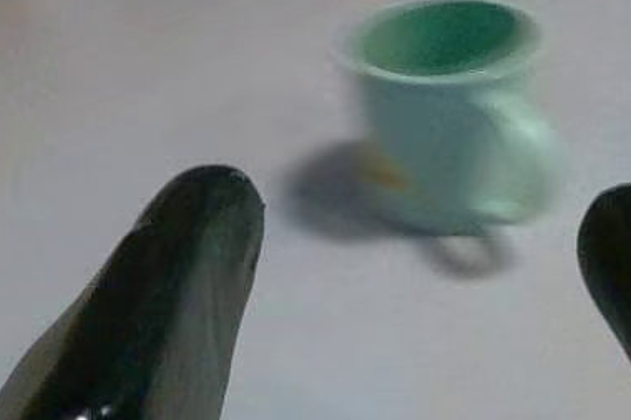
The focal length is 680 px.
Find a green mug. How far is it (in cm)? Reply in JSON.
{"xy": [450, 110], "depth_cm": 25.1}
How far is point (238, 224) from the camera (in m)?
0.10
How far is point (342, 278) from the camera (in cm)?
27.4
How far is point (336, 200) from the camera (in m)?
0.32
